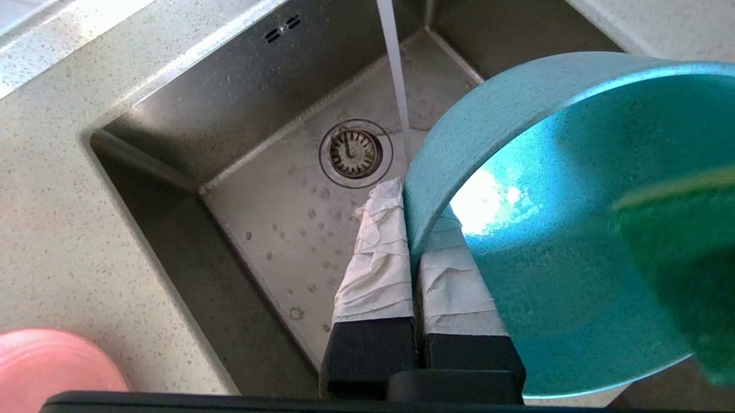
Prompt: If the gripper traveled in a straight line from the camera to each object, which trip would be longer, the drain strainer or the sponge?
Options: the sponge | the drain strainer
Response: the drain strainer

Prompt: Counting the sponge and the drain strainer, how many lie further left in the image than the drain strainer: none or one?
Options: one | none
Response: none

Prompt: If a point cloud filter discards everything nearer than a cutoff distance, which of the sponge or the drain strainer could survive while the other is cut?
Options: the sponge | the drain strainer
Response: the drain strainer

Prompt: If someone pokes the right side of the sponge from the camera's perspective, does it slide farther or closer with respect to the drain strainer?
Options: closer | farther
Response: closer

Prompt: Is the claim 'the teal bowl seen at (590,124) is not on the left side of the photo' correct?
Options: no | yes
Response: yes

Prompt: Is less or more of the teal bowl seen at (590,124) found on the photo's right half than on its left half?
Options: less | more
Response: more

